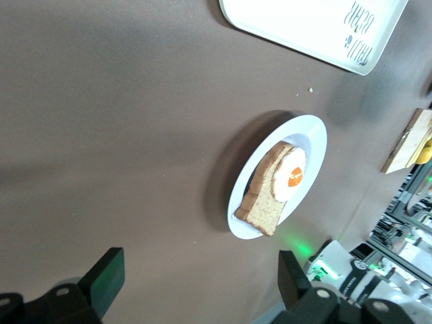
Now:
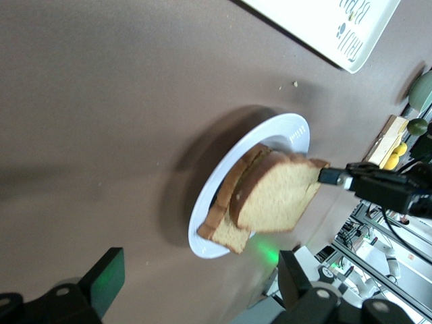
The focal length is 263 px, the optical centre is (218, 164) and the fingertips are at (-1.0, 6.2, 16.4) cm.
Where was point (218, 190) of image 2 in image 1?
[250, 180]
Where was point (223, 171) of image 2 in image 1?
[253, 164]
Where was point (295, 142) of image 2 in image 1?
[313, 139]
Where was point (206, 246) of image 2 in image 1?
[242, 226]
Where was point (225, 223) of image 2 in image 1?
[257, 208]
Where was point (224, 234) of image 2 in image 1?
[257, 217]
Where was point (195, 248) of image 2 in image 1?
[233, 227]
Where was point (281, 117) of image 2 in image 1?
[299, 118]
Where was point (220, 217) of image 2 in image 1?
[252, 202]
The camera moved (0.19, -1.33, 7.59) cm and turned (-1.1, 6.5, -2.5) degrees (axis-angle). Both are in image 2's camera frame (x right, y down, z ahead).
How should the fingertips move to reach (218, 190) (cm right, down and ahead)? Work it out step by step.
In image 1: (250, 180)
Lens distortion: small
With the camera's turn undone = (250, 180) rotated by (1.1, -6.5, 2.5) degrees = (219, 176)
Disparity in y = 176 − 190 = -14 px
Pixels from centre = 176 − 164 = 12 px
Depth = (focal length × move down − pixels from centre × move ahead) ÷ disparity = (263 × (-1.33) − 12 × 7.59) ÷ (-14) = (-349.79 − 91.08) ÷ (-14) = -440.87 ÷ (-14) = 31.5 cm
Right of the camera = (x − centre x) × depth ÷ focal length = (218 − 218) × 31.5 ÷ 263 = 0.0 cm
Down from the camera = (y − centre y) × depth ÷ focal length = (190 − 164) × 31.5 ÷ 263 = 3.1 cm
Offset = (right, down, depth) − fingertips = (0.0, 3.1, 31.5) − (-1.0, 6.2, 16.4) = (1.0, -3.1, 15.1) cm
If I closed now, would that point be between the fingertips? no
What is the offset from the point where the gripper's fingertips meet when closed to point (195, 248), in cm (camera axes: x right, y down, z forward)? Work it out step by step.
In image 1: (233, 227)
Lens distortion: small
With the camera's turn undone = (233, 227) rotated by (1.1, -6.5, 2.5) degrees = (200, 222)
Disparity in y = 222 − 248 = -26 px
Pixels from centre = 222 − 164 = 58 px
Depth = (focal length × move down − pixels from centre × move ahead) ÷ disparity = (263 × (-1.33) − 58 × 7.59) ÷ (-26) = (-349.79 − 440.22) ÷ (-26) = -790.01 ÷ (-26) = 30.4 cm
Right of the camera = (x − centre x) × depth ÷ focal length = (195 − 218) × 30.4 ÷ 263 = -2.7 cm
Down from the camera = (y − centre y) × depth ÷ focal length = (248 − 164) × 30.4 ÷ 263 = 9.7 cm
Offset = (right, down, depth) − fingertips = (-2.7, 9.7, 30.4) − (-1.0, 6.2, 16.4) = (-1.7, 3.5, 14.0) cm
If I closed now, would that point be between the fingertips? no
